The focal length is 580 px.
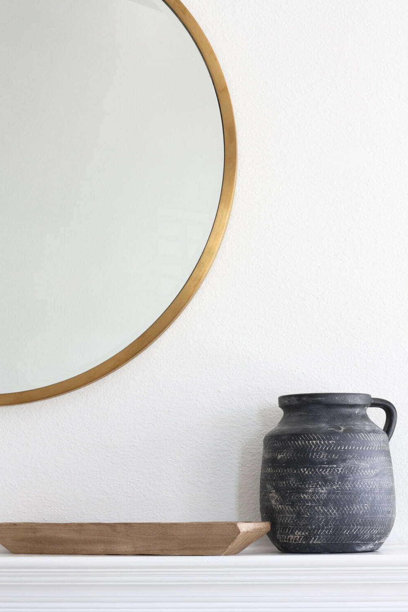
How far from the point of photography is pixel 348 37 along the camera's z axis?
1.18 m

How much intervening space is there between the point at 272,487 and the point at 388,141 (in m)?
0.70

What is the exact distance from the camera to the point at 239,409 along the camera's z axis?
1067 millimetres

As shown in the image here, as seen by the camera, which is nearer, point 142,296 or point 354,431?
point 354,431

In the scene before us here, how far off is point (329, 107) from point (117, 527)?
0.87m

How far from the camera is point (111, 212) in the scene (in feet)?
3.66

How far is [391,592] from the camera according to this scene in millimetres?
817

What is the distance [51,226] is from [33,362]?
262 mm

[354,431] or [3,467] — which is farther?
[3,467]

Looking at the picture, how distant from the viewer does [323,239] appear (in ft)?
3.67

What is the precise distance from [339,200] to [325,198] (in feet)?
0.09

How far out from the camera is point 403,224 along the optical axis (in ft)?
3.68

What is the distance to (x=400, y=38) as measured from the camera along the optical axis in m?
1.18

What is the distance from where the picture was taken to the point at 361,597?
0.81m

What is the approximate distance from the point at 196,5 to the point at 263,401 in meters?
0.81

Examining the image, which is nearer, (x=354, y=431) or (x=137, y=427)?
(x=354, y=431)

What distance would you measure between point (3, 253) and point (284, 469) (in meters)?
0.65

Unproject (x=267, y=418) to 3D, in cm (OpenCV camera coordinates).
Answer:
(12, 20, 106)

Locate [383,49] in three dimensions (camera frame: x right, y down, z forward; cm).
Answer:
(36, -52, 117)

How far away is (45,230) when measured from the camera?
1.11 m

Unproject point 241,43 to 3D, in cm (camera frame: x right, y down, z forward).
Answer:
(8, -53, 118)
